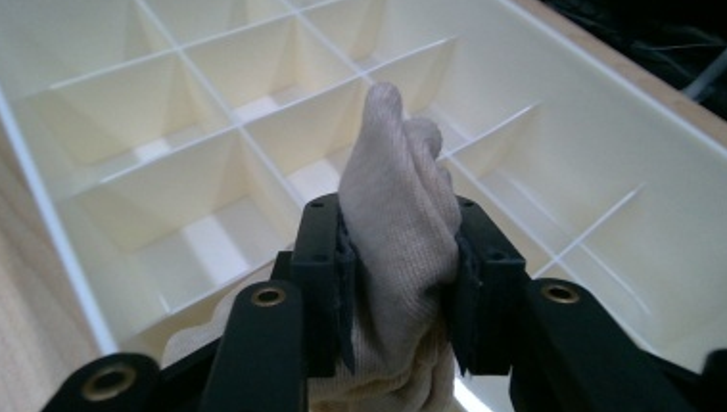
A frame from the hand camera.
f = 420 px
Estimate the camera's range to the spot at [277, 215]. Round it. Approximately 7 inches.
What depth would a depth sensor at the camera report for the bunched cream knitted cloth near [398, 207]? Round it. Approximately 3 inches.
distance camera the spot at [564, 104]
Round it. Approximately 7 inches.
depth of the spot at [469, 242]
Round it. Approximately 3 inches.
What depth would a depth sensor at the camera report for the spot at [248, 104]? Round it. Approximately 9 inches.
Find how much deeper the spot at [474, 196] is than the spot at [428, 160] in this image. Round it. Approximately 3 inches.
